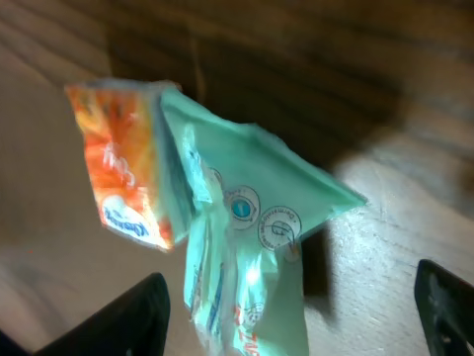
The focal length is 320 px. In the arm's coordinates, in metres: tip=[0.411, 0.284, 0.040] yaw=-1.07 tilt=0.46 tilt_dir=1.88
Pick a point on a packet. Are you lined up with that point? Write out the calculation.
Packet: at (281, 197)
Spot straight below the gripper: (333, 223)
Error right in the picture ~ -0.007 m
Error up in the picture ~ 0.024 m
Picture right, in the arm's axes = (cos(yaw), sin(yaw)) = (cos(-1.07), sin(-1.07)) = (0.480, -0.877)
Picture up, in the arm's axes = (-sin(yaw), cos(yaw)) = (0.877, 0.480)
Move = error right * picture right + error up * picture up = -0.007 * (0.480, -0.877) + 0.024 * (0.877, 0.480) = (0.018, 0.018) m
Target = tip + move = (0.411, 0.284) + (0.018, 0.018) = (0.429, 0.302) m
Distance to move = sqrt(0.018**2 + 0.018**2) = 0.025 m
Lined up (within 0.02 m)? 0.025 >= 0.02, so no
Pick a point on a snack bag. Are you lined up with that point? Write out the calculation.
Snack bag: at (143, 198)
Spot straight below the gripper: (333, 223)
Error right in the picture ~ -0.072 m
Error up in the picture ~ 0.012 m
Picture right, in the arm's axes = (cos(yaw), sin(yaw)) = (cos(-1.07), sin(-1.07)) = (0.480, -0.877)
Picture up, in the arm's axes = (-sin(yaw), cos(yaw)) = (0.877, 0.480)
Move = error right * picture right + error up * picture up = -0.072 * (0.480, -0.877) + 0.012 * (0.877, 0.480) = (-0.024, 0.069) m
Target = tip + move = (0.411, 0.284) + (-0.024, 0.069) = (0.387, 0.353) m
Distance to move = sqrt((-0.024)**2 + 0.069**2) = 0.073 m
Lined up (within 0.02 m)? 0.073 >= 0.02, so no
